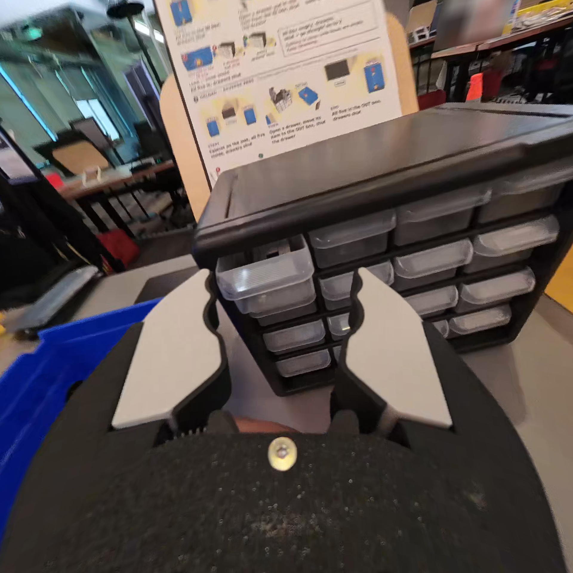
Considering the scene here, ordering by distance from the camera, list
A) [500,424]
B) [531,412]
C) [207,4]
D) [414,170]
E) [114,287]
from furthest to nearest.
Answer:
[114,287] > [207,4] > [531,412] > [414,170] > [500,424]

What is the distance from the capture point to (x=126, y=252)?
90.28 inches

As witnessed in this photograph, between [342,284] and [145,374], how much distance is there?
0.143m

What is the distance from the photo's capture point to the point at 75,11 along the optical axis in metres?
3.488

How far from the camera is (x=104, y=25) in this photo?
4.209 m

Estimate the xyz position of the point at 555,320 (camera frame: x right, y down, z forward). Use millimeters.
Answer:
(301, 38, 269)

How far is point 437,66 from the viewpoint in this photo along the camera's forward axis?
3.809m

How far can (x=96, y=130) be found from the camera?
8.332ft

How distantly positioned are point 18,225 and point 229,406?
1.329 m

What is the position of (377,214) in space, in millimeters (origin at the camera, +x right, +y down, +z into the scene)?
(57, -45, 150)

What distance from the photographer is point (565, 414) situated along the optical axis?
0.683 feet

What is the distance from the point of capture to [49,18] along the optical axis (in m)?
3.461

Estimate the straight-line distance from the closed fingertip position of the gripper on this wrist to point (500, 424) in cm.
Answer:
10.9

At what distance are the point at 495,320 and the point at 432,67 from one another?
18.260 feet

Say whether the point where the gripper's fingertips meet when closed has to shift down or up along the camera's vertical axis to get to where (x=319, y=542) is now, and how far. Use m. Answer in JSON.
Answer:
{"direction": "down", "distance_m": 0.051}

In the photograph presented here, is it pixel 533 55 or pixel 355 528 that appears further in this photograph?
pixel 533 55

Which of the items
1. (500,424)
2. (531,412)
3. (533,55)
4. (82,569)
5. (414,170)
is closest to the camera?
(82,569)

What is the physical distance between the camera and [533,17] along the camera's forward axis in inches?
69.90

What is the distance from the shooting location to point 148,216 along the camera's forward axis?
3.132 m

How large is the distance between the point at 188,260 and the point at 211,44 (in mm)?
400

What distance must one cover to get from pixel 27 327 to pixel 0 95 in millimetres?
6895

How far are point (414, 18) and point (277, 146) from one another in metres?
4.387

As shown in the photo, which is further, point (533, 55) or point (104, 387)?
point (533, 55)

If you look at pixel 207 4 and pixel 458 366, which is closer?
pixel 458 366

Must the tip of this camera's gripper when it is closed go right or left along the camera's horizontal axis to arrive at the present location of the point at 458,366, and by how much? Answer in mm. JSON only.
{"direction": "right", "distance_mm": 52}

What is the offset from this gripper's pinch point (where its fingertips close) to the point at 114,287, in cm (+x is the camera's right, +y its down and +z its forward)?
(-41.1, 1.3, 43.2)

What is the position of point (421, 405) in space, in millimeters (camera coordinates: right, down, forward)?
(35, 30, 62)
